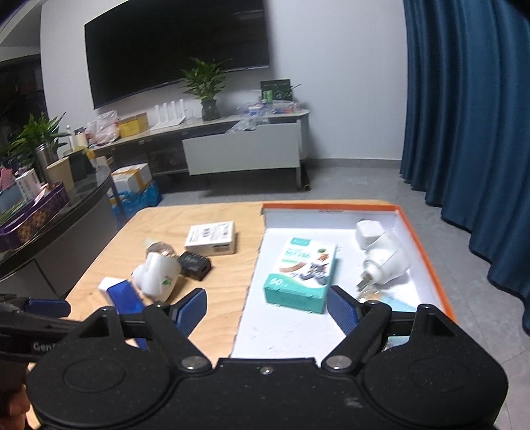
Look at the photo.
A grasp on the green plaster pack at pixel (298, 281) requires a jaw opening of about 7.1cm.
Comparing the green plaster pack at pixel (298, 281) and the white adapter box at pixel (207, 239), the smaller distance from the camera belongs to the green plaster pack.
